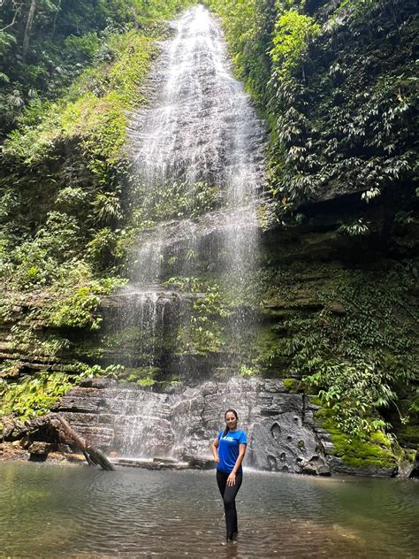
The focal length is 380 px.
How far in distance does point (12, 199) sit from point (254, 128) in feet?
34.3

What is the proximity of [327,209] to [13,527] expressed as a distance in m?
10.7

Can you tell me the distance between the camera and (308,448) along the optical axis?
312 inches

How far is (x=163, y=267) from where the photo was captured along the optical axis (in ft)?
43.0

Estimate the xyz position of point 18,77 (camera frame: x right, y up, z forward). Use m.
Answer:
(-10.43, 11.01, 20.73)

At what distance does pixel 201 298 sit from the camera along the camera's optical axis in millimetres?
11914

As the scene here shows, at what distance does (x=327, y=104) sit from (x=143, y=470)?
11.9m

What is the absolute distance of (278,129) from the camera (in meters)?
13.2

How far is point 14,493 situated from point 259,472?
15.2ft

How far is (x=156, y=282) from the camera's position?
12945 millimetres

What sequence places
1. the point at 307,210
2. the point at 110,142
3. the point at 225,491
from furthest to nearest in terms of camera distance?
the point at 110,142 > the point at 307,210 > the point at 225,491

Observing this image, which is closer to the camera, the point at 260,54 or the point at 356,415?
the point at 356,415

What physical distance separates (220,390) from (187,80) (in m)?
17.5

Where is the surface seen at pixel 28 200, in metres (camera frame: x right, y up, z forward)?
(-7.58, 3.32, 15.96)

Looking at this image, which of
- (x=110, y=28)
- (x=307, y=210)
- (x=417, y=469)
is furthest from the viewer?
(x=110, y=28)

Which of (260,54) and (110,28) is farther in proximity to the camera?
(110,28)

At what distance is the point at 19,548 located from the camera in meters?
2.84

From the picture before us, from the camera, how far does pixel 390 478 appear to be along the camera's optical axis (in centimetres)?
748

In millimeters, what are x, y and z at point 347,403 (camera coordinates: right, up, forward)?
(3215, -2886, 8844)

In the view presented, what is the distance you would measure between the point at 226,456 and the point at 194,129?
1551cm

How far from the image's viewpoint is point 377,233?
37.2 ft

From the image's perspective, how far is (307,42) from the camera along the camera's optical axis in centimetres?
1354

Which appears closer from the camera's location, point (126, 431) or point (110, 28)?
point (126, 431)
